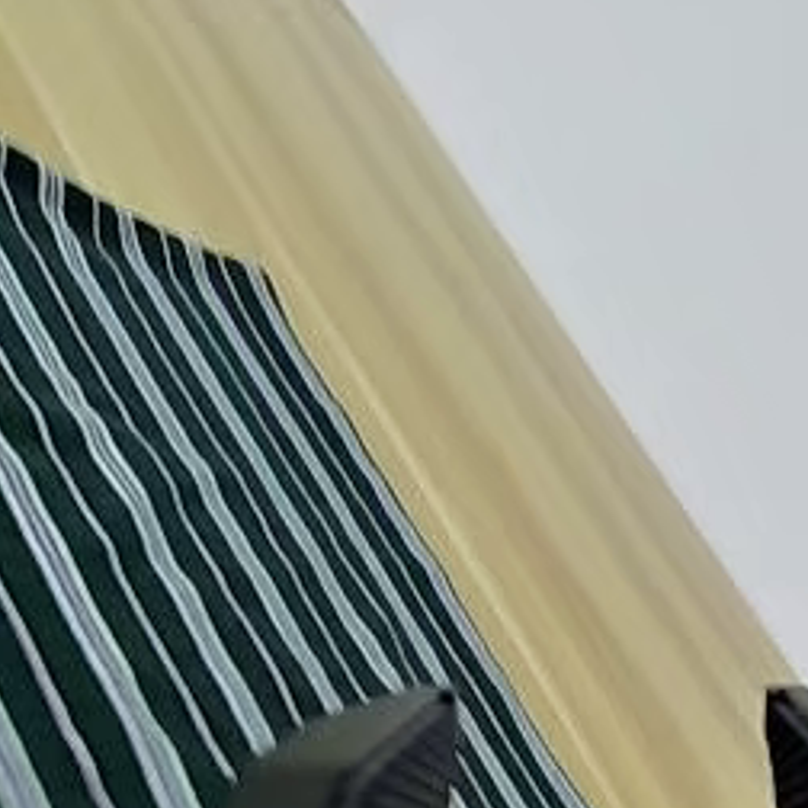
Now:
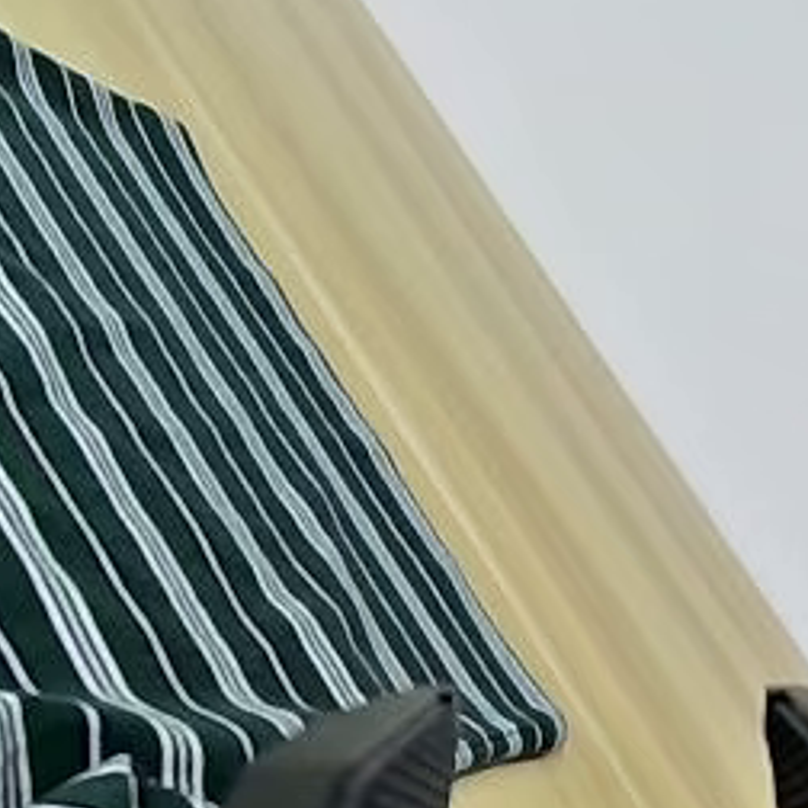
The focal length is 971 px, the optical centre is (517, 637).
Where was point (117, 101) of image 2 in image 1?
[208, 257]
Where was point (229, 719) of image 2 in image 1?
out of view
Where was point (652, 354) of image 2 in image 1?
[698, 461]
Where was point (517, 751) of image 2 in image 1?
out of view
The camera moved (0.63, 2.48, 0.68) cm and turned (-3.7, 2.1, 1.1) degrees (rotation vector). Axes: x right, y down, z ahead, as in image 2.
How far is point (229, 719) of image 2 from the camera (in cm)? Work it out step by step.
Match in image 1: out of view, so can't triangulate
Depth by eye ≈ 22.9 cm
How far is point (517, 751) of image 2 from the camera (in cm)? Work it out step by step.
Match in image 1: out of view, so can't triangulate
Depth by eye ≈ 34.3 cm
